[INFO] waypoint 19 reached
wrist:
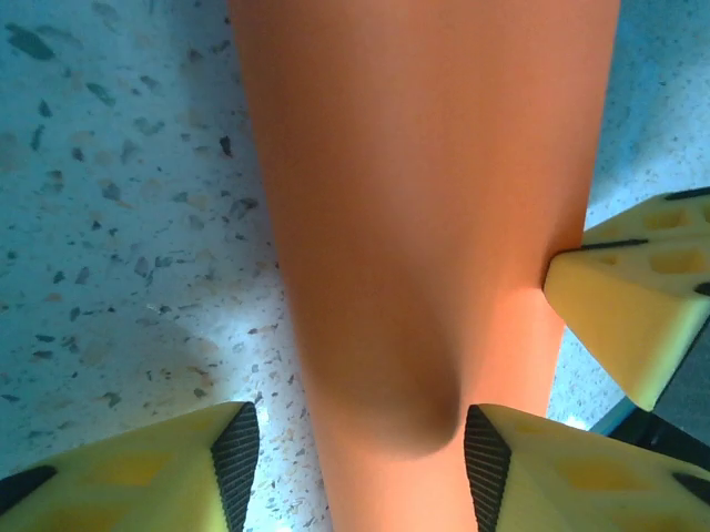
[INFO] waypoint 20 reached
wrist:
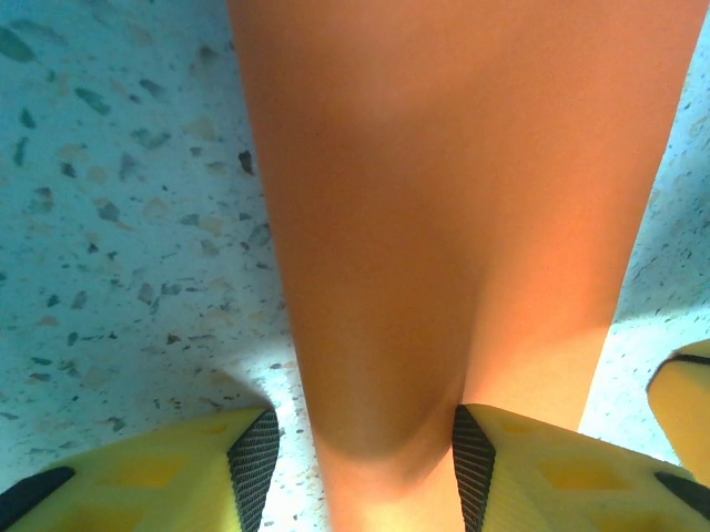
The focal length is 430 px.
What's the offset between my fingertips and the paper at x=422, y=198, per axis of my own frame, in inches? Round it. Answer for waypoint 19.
right by 0 in; up by 2 in; forward by 0 in

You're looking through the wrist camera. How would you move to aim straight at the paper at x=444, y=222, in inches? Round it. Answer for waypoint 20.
right by 1 in; up by 2 in

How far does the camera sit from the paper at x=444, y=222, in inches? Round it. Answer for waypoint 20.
3 in

